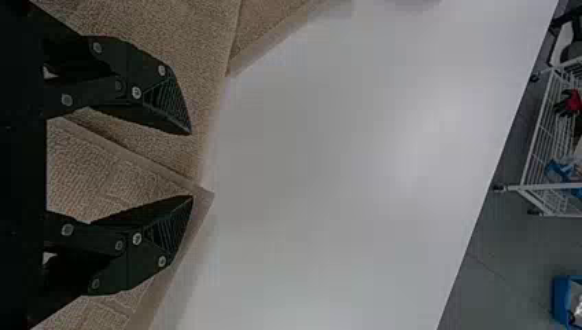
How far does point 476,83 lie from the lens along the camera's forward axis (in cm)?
32.7

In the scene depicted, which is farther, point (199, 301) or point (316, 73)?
point (316, 73)

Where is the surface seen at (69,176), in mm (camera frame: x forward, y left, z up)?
(190, 146, -8)

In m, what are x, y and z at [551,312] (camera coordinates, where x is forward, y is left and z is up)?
(1.406, -1.213, -0.707)

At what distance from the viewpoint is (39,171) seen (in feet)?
0.322

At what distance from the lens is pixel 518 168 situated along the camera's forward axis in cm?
145.7

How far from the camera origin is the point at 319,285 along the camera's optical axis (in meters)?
0.242

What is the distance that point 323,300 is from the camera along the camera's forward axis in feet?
0.792

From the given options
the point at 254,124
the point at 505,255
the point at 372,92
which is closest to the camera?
the point at 254,124

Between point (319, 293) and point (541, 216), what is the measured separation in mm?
1726

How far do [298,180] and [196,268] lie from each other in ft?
0.333

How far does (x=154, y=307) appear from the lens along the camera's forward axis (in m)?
0.198

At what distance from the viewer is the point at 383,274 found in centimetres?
26.1

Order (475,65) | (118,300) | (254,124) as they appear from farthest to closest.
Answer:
1. (475,65)
2. (254,124)
3. (118,300)

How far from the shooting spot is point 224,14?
22.9cm

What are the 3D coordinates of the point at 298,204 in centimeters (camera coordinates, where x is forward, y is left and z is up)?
(24.5, -0.2, -3.3)

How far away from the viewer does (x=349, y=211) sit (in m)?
0.259

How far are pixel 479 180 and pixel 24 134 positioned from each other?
355 millimetres

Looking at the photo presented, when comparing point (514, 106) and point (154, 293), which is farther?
point (514, 106)

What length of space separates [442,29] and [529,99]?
64.34 inches

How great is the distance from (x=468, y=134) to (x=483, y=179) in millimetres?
50

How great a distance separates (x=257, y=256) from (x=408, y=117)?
192 millimetres

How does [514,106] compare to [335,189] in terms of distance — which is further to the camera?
[514,106]
